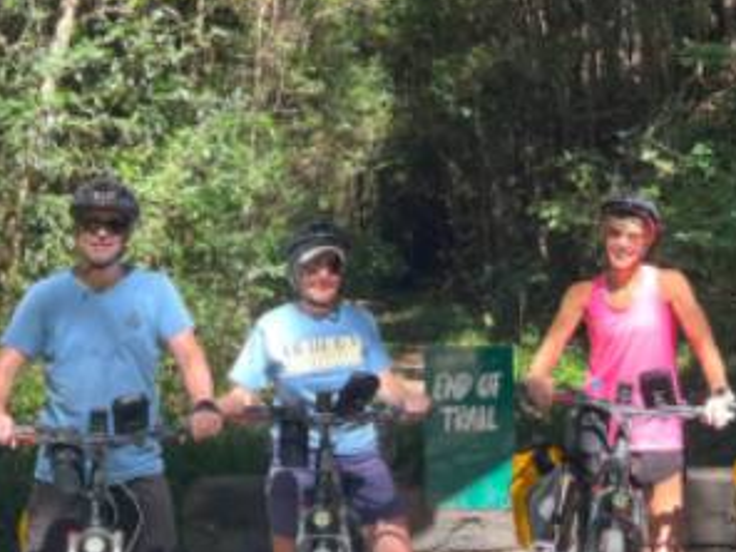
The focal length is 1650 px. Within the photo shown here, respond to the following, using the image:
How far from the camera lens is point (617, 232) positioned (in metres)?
5.59

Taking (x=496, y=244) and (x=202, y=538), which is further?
(x=496, y=244)

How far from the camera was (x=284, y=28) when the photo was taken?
18.4m

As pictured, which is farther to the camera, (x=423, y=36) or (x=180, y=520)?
(x=423, y=36)

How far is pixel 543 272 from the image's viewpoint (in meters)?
18.9

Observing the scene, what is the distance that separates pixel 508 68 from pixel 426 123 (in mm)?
1783

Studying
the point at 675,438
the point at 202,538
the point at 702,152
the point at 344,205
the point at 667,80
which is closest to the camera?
the point at 675,438

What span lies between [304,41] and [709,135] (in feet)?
16.7

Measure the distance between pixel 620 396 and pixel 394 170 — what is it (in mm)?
16453

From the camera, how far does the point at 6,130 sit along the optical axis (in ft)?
51.9

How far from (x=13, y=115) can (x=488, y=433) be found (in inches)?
338

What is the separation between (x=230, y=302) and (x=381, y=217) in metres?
6.71

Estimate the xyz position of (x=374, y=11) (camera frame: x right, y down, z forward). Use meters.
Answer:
(0.08, -3.21, 19.94)

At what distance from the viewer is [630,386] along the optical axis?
5621 millimetres

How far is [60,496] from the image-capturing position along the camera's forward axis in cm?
531

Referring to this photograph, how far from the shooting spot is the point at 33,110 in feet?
51.2

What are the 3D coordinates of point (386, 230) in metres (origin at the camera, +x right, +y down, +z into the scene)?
(0.26, -0.64, 23.02)

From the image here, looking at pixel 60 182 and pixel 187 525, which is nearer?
pixel 187 525

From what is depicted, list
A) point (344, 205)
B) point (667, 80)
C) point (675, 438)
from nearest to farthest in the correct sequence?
point (675, 438) < point (667, 80) < point (344, 205)

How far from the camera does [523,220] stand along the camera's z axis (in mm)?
20176

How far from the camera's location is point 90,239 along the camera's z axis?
5.31 m

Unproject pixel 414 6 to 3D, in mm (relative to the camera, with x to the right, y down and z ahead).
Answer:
(559, -3273, 19953)

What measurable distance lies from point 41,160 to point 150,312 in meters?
10.5
